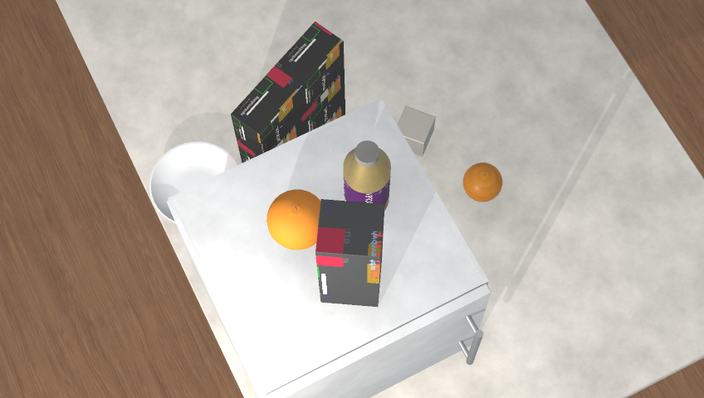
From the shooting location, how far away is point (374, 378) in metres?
1.683

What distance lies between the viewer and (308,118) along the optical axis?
1.758 meters

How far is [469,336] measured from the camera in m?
1.746

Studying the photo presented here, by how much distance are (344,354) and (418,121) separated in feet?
1.636

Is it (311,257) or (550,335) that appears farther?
(550,335)

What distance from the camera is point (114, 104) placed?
1971mm

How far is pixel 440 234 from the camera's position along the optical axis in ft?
5.229

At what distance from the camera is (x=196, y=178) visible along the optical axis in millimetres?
1916

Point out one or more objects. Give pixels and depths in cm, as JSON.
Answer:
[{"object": "box", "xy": [349, 252], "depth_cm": 137.2}]

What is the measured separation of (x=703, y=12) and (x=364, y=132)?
5.492 ft

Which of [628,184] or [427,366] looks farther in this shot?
[628,184]

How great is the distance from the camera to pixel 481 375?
5.906 ft

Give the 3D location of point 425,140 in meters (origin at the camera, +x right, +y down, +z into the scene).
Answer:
(0.116, -0.092, 1.887)

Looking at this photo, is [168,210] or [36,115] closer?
[168,210]

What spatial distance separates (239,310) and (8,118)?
157.9cm

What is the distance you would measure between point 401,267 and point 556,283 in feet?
1.231

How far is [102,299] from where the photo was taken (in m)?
2.760

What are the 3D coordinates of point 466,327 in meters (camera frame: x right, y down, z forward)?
(0.162, 0.182, 1.686)
